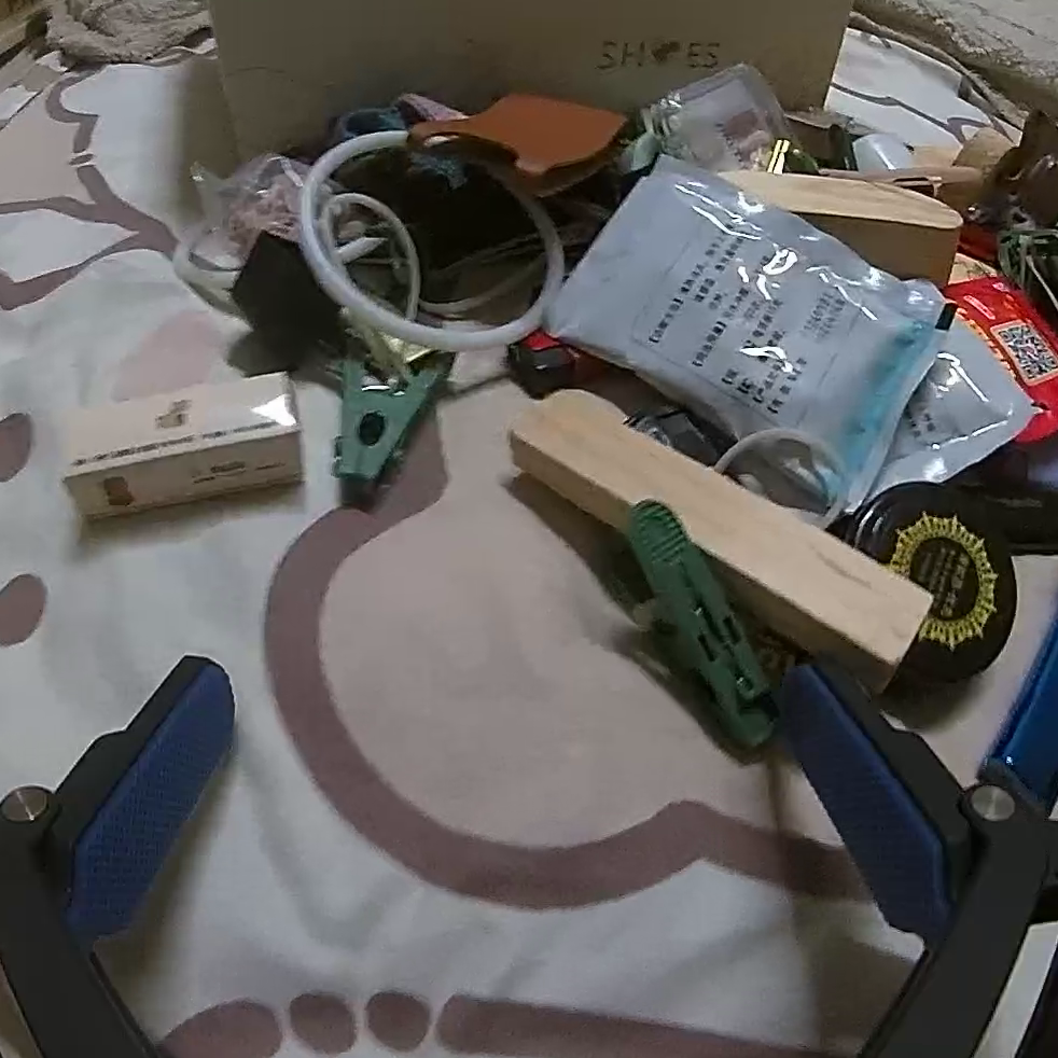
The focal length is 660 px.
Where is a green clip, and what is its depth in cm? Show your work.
Pixel: (698, 625)
Endpoints: (671, 640), (730, 607)
Span in the image = √((730 − 671)² + (640 − 607)²) = 68 px
Actual span ≈ 1.2 cm
Distance = focal length × actual span ÷ span in the image = 660 × 1.2 ÷ 68 = 11.6 cm
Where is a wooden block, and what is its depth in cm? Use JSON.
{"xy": [714, 539], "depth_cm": 11.8}
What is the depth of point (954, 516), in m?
0.127
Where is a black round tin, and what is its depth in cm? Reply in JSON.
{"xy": [941, 576], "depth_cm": 12.1}
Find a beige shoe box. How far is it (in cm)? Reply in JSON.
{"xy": [520, 5], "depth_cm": 20.5}
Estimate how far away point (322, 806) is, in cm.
10.4
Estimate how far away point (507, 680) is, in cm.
12.4
